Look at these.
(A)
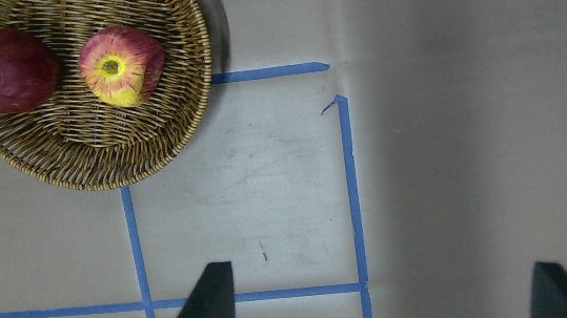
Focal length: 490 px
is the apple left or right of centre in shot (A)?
Left

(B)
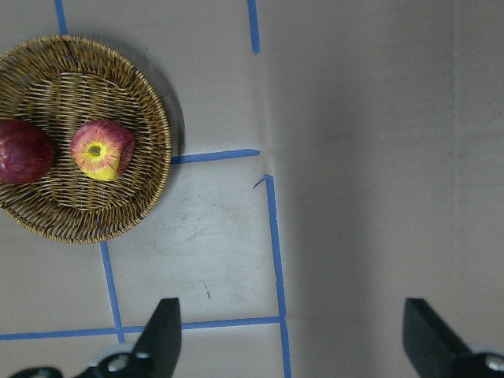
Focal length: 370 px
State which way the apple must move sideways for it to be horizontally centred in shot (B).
Right

